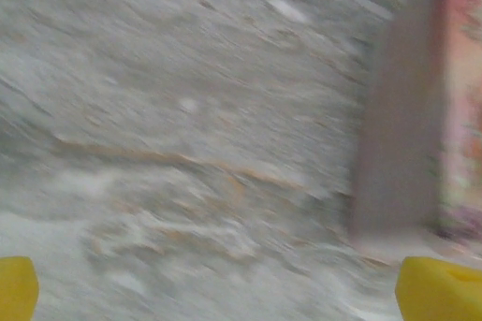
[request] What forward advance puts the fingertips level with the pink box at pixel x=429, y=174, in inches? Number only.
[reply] 3.3
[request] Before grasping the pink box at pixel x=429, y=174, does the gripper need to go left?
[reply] No
